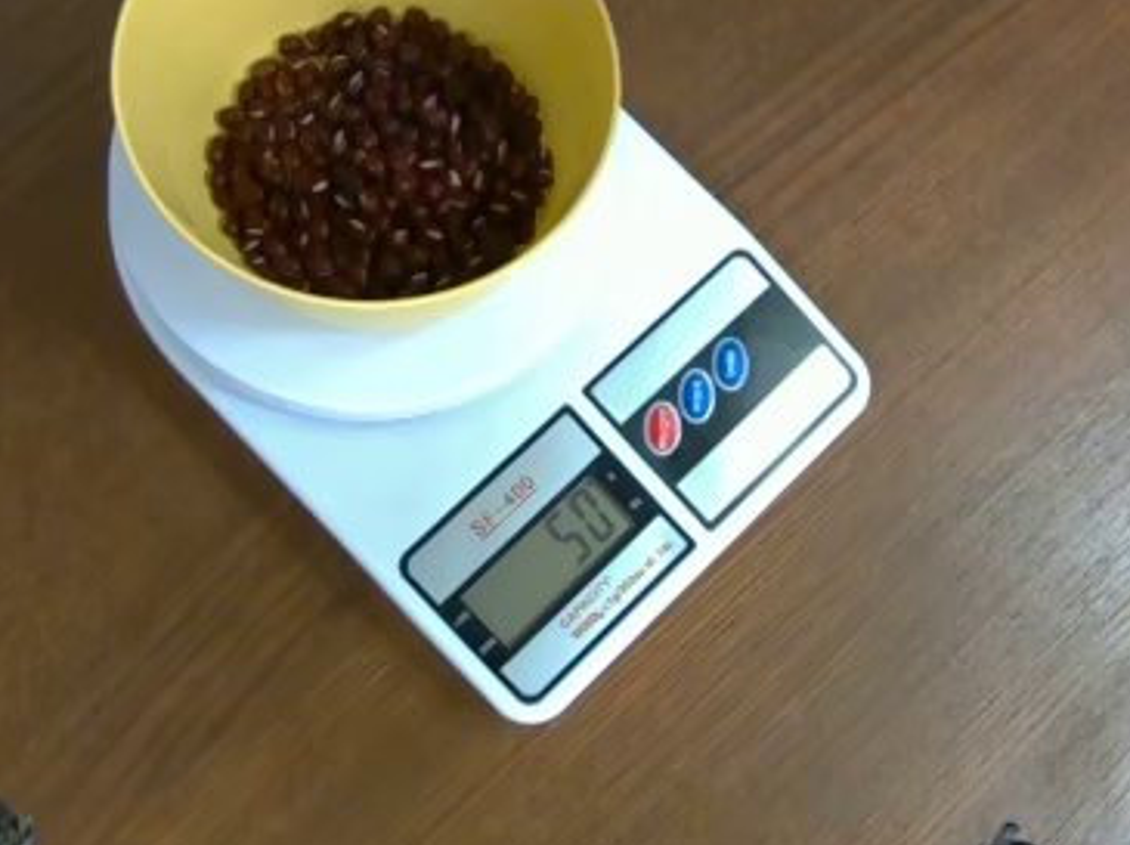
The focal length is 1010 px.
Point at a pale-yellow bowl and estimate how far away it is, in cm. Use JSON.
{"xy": [165, 112], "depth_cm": 25.1}
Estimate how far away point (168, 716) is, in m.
0.290
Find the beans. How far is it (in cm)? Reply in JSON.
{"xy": [379, 150], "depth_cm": 26.9}
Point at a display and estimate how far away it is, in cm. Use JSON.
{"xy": [543, 543], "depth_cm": 28.7}
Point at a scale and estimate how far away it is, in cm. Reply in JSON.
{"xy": [682, 249], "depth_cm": 30.1}
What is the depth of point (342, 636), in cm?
29.7
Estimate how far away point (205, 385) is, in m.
0.285
